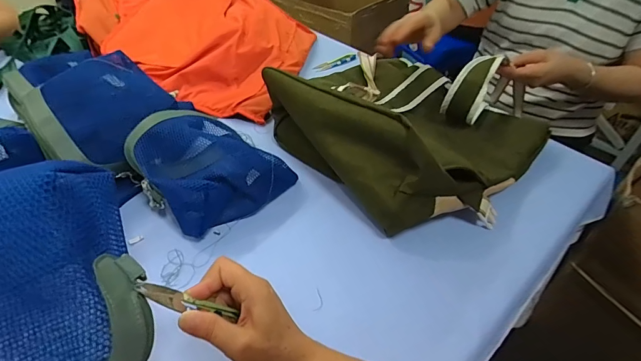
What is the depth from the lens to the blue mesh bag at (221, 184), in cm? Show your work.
Edges: (172, 116), (249, 216)
Actual size parallel to the image plane ≈ 17.8 cm
Size in pixels = √((249 - 172)² + (216 - 116)²) = 126 px
Focal length ≈ 360 px
Depth = focal length · actual size / size in pixels = 360 · 17.8 / 126 = 50.9 cm
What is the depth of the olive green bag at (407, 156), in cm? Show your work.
Edges: (283, 149), (548, 125)
Actual size parallel to the image plane ≈ 44.2 cm
Size in pixels = √((548 - 283)² + (149 - 125)²) = 266 px
Depth = focal length · actual size / size in pixels = 360 · 44.2 / 266 = 59.8 cm
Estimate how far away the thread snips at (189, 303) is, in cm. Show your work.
Edges: (135, 288), (238, 319)
Actual size parallel to the image plane ≈ 8.7 cm
Size in pixels = √((238 - 135)² + (319 - 288)²) = 108 px
Depth = focal length · actual size / size in pixels = 360 · 8.7 / 108 = 29.0 cm
